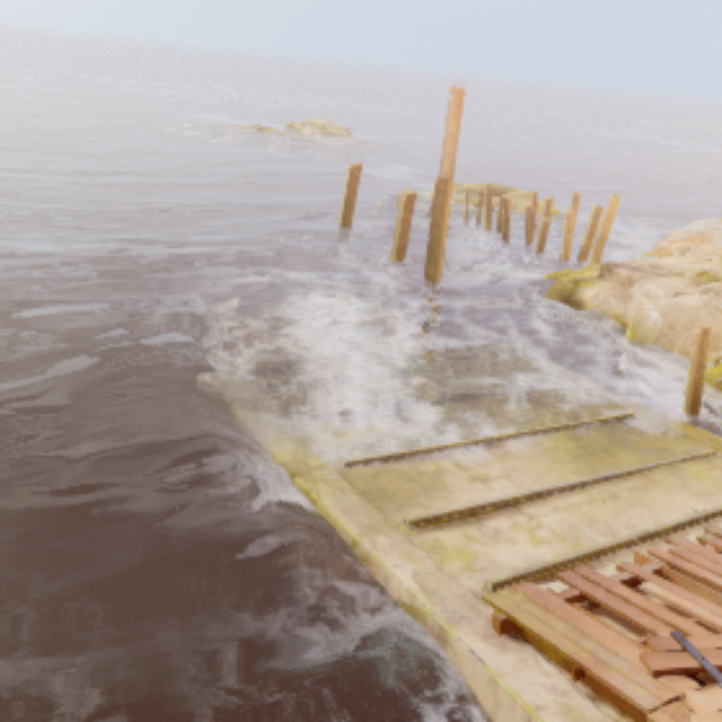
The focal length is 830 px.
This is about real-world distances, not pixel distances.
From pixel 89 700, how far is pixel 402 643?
3.18 meters

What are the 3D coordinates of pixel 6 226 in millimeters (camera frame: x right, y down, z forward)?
(-11541, -4526, 26930)

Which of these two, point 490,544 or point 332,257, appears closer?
point 490,544

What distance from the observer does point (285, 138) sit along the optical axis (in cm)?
5283

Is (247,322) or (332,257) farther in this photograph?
(332,257)

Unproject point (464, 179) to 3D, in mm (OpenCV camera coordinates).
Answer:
(6270, -11111, 48764)

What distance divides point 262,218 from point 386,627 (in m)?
24.3

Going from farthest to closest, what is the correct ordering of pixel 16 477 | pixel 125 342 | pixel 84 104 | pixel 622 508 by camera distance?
pixel 84 104
pixel 125 342
pixel 16 477
pixel 622 508

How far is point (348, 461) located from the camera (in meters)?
12.1

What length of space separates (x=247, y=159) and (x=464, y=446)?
125ft

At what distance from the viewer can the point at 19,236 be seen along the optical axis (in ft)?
84.8

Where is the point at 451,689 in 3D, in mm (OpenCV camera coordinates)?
(904, 3122, 8843)

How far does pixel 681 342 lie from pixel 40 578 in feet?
43.0

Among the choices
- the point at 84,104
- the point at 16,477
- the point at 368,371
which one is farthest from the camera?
the point at 84,104

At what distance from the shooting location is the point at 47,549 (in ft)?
37.1

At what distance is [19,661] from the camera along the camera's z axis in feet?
30.7

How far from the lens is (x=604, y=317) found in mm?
19850

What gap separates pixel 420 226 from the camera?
1312 inches

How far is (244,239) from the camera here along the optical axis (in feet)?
93.5

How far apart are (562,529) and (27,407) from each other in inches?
370

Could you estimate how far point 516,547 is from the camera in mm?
10436

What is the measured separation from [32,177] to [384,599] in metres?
31.4

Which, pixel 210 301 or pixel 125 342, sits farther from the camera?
pixel 210 301
